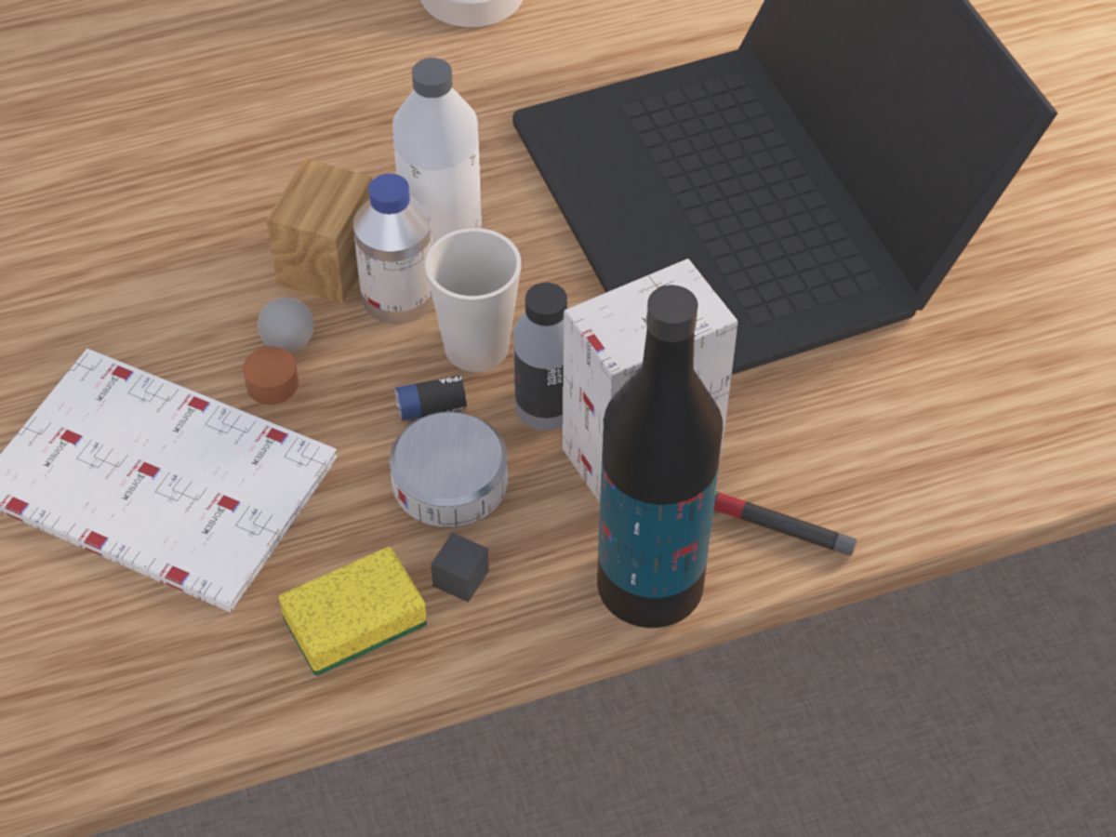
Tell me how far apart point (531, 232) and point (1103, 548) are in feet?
3.396

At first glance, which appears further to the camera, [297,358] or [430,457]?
[297,358]

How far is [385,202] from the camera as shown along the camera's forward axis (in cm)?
143.6

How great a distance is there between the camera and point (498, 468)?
1.396 m

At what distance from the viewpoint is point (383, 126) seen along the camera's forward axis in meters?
1.657

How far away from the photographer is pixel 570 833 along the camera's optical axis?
2084 millimetres

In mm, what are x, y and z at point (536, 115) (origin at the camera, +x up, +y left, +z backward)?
(256, 19, -1649)

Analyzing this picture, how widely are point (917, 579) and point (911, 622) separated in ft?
2.823

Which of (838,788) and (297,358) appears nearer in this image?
(297,358)

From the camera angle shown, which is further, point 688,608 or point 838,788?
point 838,788

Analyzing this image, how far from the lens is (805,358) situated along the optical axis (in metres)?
1.505

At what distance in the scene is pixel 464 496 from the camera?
138.1 centimetres

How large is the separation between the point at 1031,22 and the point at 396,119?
62.0 cm

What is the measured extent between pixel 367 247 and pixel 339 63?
0.308 metres

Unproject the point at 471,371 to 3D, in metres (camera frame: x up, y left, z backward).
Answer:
(0.036, 0.066, -1.495)

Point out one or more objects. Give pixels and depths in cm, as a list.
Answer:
- bottle (439, 149): 146.5 cm
- can (449, 469): 139.5 cm

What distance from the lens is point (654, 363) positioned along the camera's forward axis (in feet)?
3.823

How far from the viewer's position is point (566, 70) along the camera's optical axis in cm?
170.1
